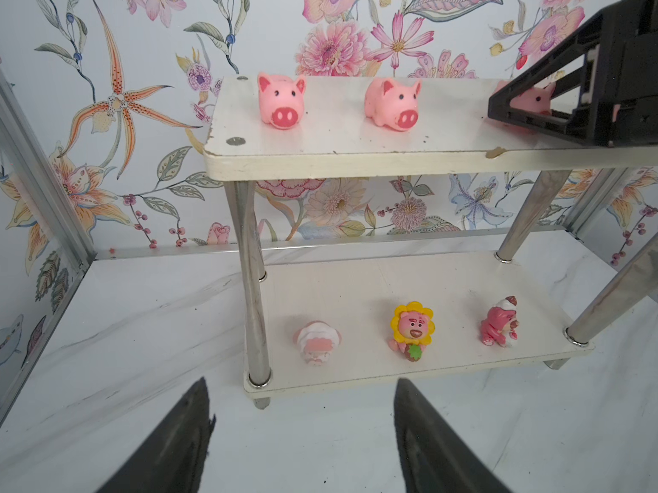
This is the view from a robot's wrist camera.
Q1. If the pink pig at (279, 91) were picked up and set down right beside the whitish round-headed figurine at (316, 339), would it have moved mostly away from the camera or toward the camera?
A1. away from the camera

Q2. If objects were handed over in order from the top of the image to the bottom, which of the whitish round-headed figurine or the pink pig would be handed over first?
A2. the pink pig

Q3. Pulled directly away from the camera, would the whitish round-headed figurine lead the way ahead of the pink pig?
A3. yes

